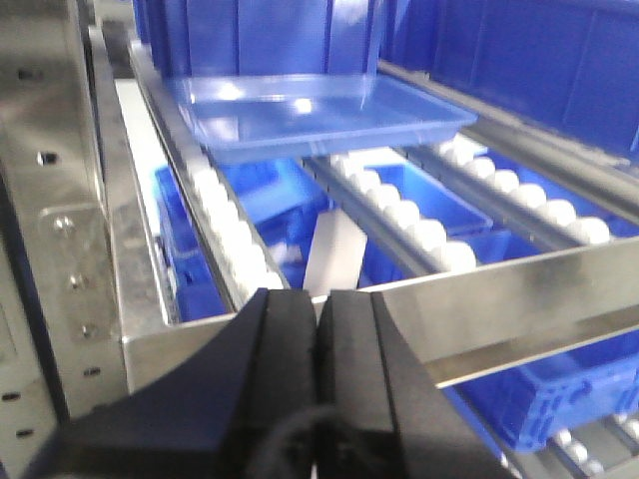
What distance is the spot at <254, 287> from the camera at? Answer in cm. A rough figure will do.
About 31 cm.

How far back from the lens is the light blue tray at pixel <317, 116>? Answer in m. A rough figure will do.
Maybe 0.60 m.

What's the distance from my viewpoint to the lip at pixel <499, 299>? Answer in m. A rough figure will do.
I'd say 0.33 m.

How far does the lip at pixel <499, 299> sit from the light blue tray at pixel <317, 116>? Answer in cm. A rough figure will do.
Roughly 34 cm in a straight line.

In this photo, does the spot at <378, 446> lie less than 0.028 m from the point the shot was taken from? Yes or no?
no

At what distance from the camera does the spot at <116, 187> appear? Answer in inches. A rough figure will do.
It's about 14 in away.

